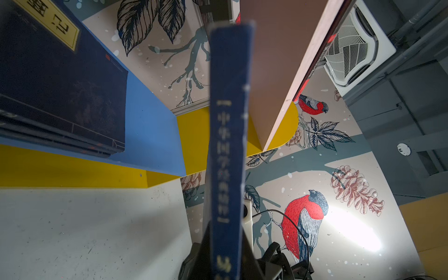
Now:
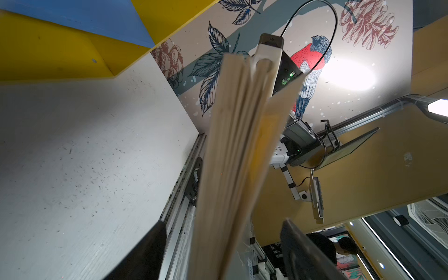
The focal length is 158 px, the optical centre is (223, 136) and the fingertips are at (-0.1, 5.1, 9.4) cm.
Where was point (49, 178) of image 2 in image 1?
[64, 276]
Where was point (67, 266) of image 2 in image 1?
out of view
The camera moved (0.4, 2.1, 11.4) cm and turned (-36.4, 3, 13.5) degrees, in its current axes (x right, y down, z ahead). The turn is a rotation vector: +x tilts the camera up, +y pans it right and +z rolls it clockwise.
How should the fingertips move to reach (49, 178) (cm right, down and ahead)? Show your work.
Same point in image 1: (64, 276)
Lens distortion: small, but non-square pixels can throw off triangulation
Estimated depth ~ 21.7 cm
Right of the camera ~ -23.9 cm
Down from the camera ~ 5.5 cm
Offset = (right, down, depth) - fingertips = (-23.9, 5.5, 21.7) - (-0.1, 5.1, 9.4) = (-23.8, 0.4, 12.3) cm
Would closing now pinch that exact spot? no
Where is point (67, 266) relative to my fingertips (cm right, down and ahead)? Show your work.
Same point in image 1: out of view, so can't triangulate
Estimated depth ~ 20.0 cm
Right of the camera ~ -19.8 cm
Down from the camera ~ 15.5 cm
Offset = (right, down, depth) - fingertips = (-19.8, 15.5, 20.0) - (-0.1, 5.1, 9.4) = (-19.7, 10.4, 10.6) cm
Would closing now pinch that exact spot? no
